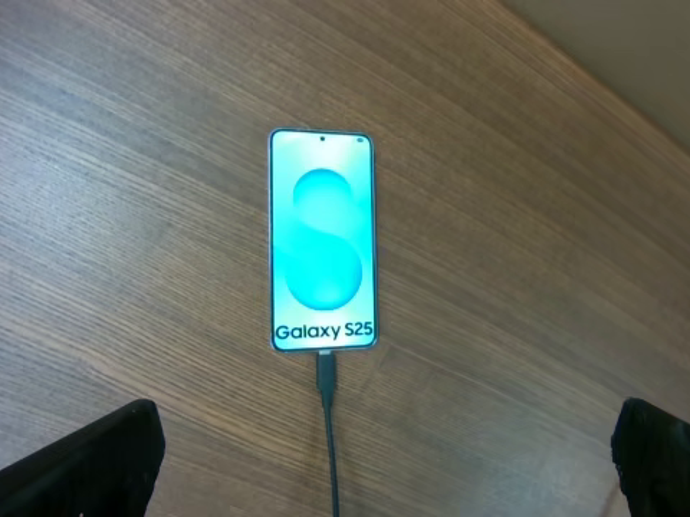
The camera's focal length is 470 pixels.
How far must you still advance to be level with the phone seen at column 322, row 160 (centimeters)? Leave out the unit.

24.7

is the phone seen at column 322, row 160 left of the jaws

yes

